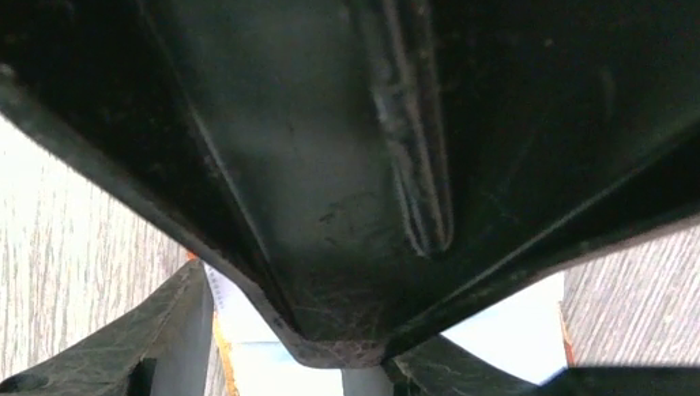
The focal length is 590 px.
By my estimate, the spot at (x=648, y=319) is 7.7 in from the camera.
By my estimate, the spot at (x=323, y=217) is 2.4 in from the camera.
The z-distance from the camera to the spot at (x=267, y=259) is 2.7 in.
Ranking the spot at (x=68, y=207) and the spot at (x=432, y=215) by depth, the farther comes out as the spot at (x=68, y=207).
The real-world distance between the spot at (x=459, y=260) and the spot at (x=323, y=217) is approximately 0.6 in.
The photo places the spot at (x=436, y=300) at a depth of 2.9 in.
